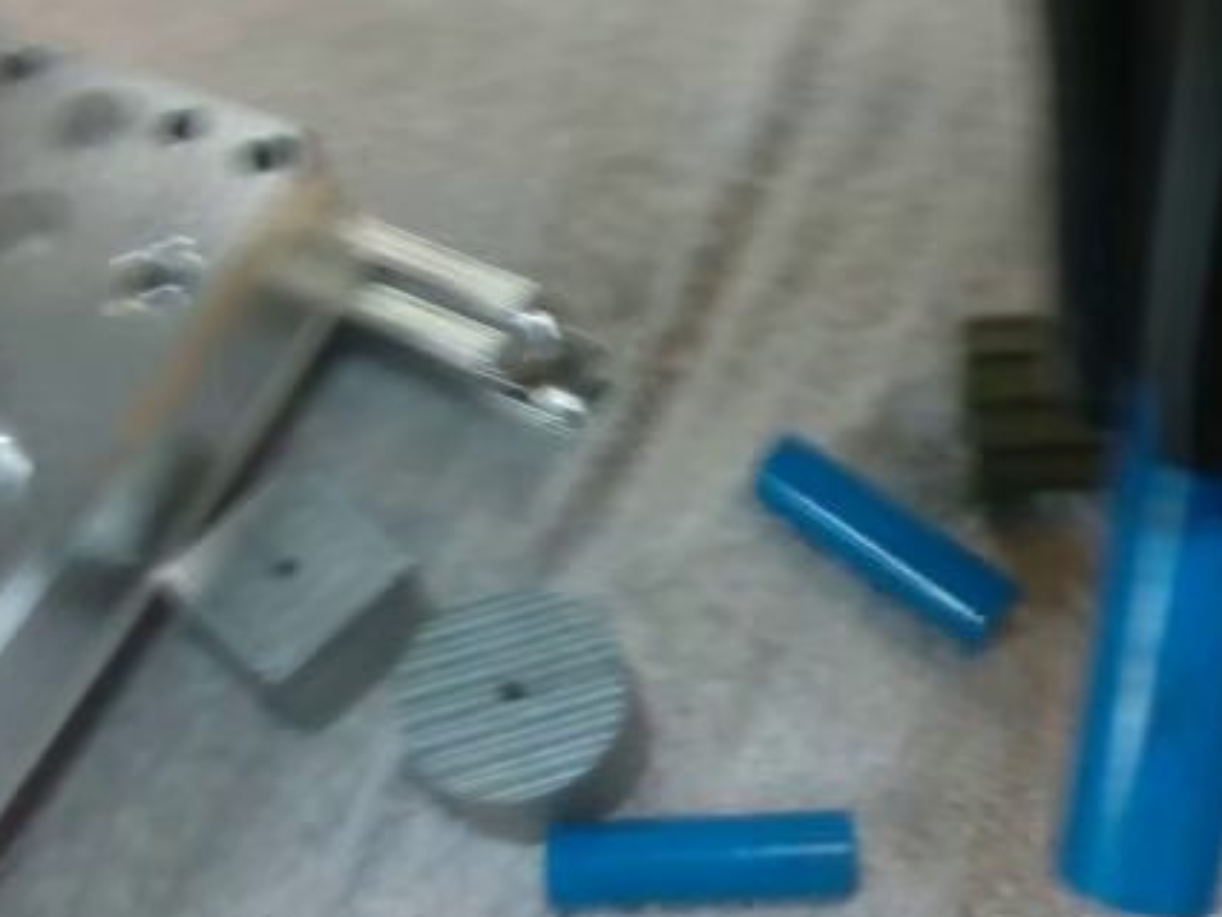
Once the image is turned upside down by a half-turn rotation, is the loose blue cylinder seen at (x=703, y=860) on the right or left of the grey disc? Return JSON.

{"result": "left"}

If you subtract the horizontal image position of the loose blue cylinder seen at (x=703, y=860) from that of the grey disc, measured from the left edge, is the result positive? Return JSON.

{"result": "no"}

